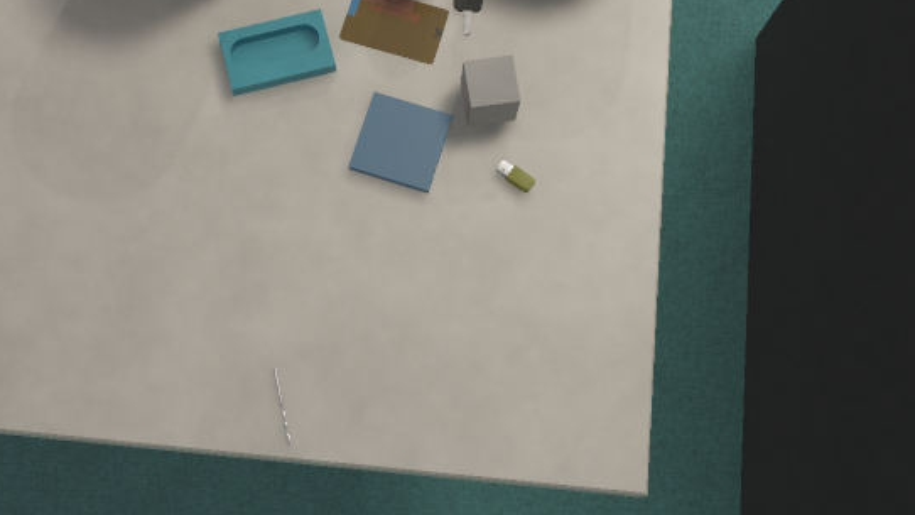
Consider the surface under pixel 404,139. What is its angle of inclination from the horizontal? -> ~0°
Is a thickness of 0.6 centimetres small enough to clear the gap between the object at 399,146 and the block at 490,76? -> yes
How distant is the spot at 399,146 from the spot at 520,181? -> ~10.8 centimetres
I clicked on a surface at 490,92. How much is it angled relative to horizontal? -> ~0°
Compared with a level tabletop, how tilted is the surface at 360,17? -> ~0°
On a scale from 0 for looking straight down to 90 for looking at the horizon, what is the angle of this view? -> ~16°
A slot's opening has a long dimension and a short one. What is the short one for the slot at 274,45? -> ~2.7 centimetres
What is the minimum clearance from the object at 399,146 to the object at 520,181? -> ~4.9 centimetres
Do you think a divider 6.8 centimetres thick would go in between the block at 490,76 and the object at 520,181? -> no
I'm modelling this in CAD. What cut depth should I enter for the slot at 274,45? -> ~1.1 centimetres
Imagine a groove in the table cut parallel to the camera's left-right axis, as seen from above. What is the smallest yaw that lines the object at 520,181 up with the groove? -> ~35°
